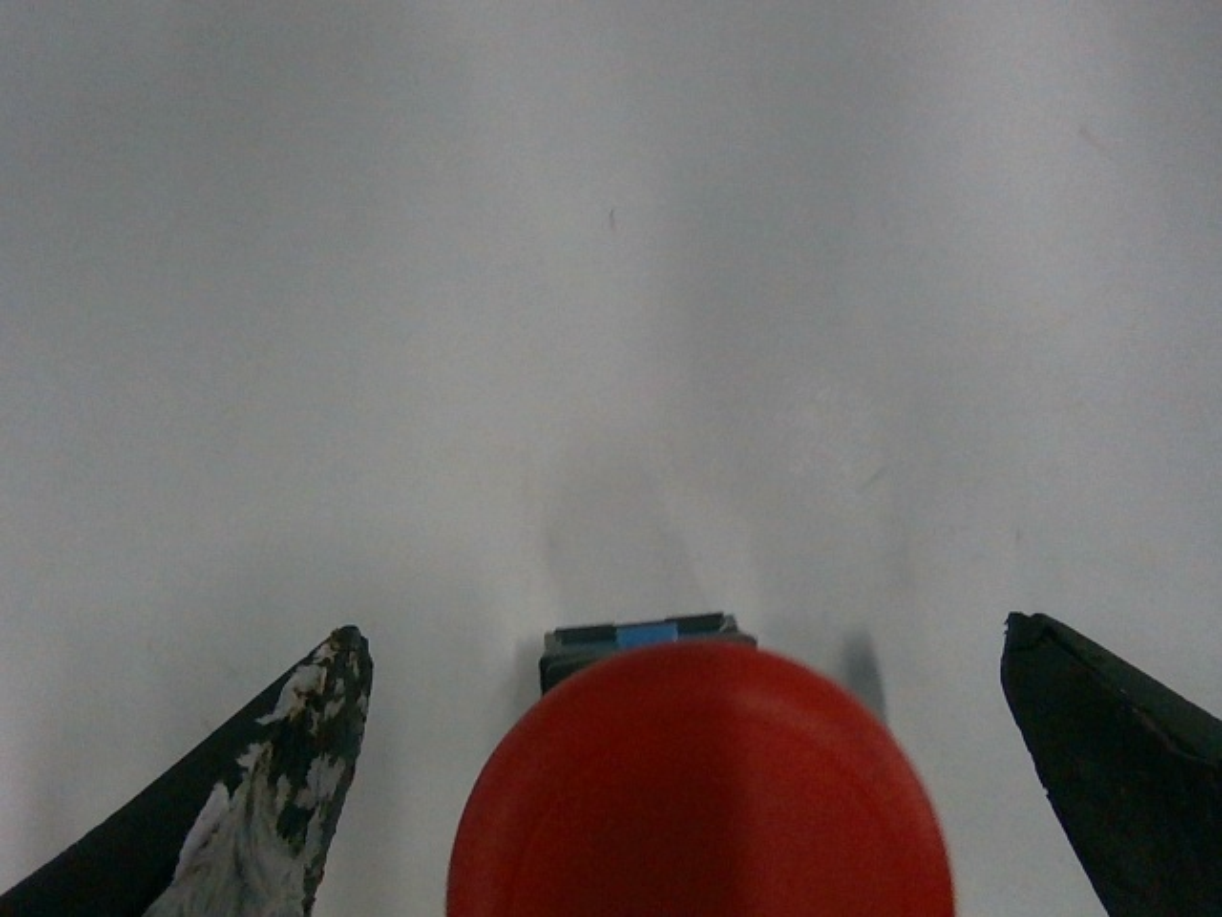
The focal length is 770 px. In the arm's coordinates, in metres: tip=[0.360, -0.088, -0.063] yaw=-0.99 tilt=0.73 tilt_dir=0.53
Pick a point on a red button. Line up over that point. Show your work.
Red button: pixel (699, 788)
Going straight down, the gripper lands at: (693, 647)
Error right in the image: about -0.004 m
Error up in the image: about -0.012 m
Image right, in the arm's axes = (cos(yaw), sin(yaw)) = (cos(-0.99), sin(-0.99)) = (0.549, -0.836)
Image up, in the arm's axes = (-sin(yaw), cos(yaw)) = (0.836, 0.549)
Move = error right * image right + error up * image up = -0.004 * (0.549, -0.836) + (-0.012) * (0.836, 0.549) = (-0.012, -0.003) m
Target = tip + move = (0.360, -0.088) + (-0.012, -0.003) = (0.348, -0.091) m
Distance to move = sqrt((-0.012)^2 + (-0.003)^2) = 0.012 m
Lined up to begin with (within 0.02 m)? 0.012 < 0.02, so yes
